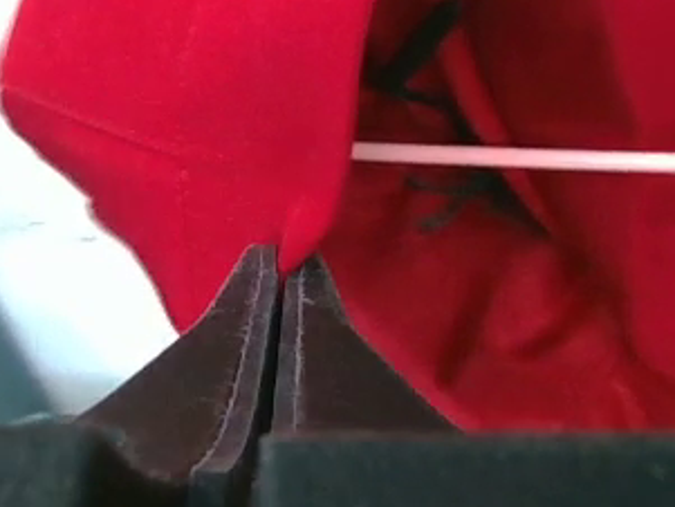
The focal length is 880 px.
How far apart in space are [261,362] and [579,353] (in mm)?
169

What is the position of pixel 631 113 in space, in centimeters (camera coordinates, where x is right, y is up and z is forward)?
(7.0, 3.4, 20.8)

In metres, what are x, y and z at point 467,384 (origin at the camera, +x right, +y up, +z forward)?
(0.037, -0.036, 0.253)

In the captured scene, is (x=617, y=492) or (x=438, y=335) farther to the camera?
(x=438, y=335)

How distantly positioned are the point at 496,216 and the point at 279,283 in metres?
0.142

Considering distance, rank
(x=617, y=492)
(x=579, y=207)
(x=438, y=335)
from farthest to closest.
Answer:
(x=438, y=335) → (x=579, y=207) → (x=617, y=492)

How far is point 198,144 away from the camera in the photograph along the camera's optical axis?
15.6cm

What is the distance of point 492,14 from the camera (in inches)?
7.78

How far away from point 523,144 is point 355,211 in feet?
0.168

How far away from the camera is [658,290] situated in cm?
23.2

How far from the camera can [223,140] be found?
0.501 feet

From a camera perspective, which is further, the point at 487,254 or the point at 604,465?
the point at 487,254

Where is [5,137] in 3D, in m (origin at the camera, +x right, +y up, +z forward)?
(-0.137, 0.048, 0.357)

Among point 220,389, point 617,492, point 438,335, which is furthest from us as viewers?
point 438,335

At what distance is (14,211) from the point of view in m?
0.356

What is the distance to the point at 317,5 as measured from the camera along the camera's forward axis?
135 millimetres

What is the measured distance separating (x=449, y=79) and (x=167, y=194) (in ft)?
0.279

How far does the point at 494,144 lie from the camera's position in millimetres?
222

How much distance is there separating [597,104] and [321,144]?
0.096 metres

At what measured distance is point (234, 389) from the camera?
0.294 ft

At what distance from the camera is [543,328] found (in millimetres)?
250

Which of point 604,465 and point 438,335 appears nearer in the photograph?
point 604,465

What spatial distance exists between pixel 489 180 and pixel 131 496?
0.707 ft
